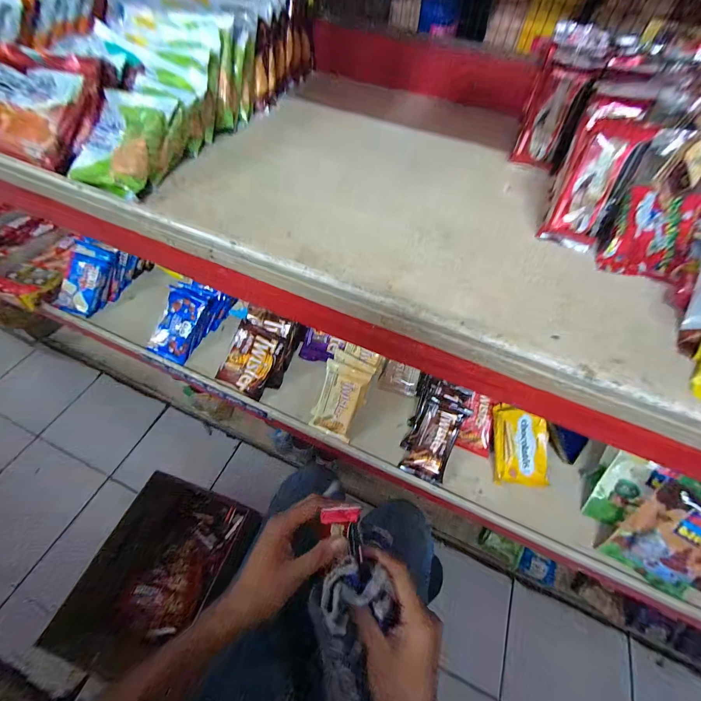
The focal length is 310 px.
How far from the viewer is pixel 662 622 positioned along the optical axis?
2.473 feet

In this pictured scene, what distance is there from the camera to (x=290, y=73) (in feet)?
1.361

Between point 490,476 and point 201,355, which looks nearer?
point 490,476

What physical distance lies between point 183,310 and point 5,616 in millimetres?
921

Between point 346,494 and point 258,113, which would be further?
point 346,494

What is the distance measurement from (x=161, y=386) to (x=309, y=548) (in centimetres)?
116.3

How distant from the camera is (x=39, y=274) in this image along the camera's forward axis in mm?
689

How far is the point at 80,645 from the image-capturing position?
2.040 feet

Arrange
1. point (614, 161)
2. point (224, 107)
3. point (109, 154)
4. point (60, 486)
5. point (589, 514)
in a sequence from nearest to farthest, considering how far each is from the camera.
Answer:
point (614, 161), point (109, 154), point (224, 107), point (589, 514), point (60, 486)

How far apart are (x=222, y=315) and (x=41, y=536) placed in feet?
3.337

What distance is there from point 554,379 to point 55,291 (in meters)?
0.935

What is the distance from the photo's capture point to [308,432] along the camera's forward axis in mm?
585

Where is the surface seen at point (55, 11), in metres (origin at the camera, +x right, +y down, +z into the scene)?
(-0.334, -0.383, 0.351)

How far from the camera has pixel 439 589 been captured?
33.27 inches

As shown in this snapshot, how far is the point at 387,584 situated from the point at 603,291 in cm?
32.6

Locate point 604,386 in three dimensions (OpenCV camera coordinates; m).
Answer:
(0.156, 0.022, 0.190)

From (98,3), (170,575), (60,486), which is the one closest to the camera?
(98,3)

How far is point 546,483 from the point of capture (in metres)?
0.532

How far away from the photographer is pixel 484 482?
532mm

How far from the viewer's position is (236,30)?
12.55 inches

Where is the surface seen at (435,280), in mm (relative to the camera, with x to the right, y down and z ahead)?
(67, -55, 244)

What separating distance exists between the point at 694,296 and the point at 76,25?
2.251 feet

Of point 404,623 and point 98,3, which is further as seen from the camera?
point 98,3
